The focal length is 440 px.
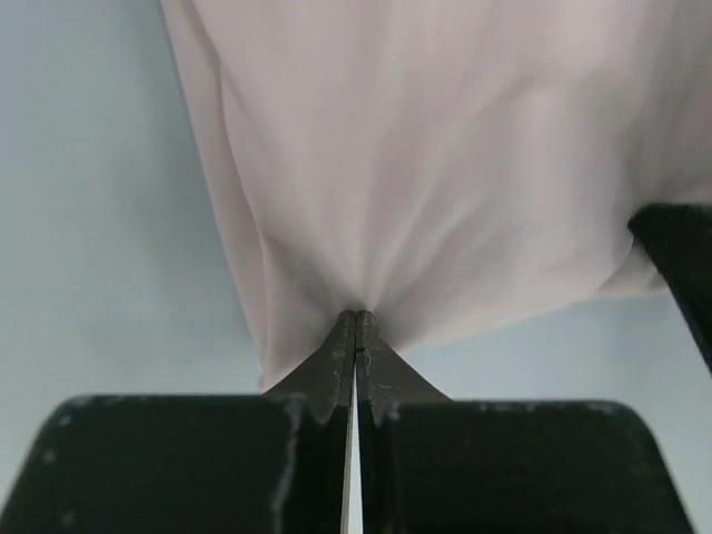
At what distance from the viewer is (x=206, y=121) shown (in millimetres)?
118

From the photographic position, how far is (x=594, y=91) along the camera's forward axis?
13.3 centimetres

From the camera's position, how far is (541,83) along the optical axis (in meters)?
0.130

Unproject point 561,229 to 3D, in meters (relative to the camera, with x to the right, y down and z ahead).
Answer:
(0.070, -0.015, 0.149)

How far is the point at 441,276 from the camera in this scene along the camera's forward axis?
0.481ft

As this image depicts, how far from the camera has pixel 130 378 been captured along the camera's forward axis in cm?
14.1

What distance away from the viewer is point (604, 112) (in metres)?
0.137

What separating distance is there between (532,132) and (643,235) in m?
0.059

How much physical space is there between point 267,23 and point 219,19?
12 mm

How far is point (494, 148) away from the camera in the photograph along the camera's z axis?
136mm

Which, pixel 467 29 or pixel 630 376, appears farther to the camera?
pixel 630 376

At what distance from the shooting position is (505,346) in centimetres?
16.8

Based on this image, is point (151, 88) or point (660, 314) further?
point (660, 314)

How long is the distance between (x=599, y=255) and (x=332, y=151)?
0.105m

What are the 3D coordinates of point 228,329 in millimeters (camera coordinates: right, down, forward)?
(-44, 19, 142)

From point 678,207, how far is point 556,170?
1.74 inches

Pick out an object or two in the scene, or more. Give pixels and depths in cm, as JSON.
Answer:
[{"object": "cloth", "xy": [445, 167], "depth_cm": 13.5}]

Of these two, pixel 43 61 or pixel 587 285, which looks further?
pixel 587 285
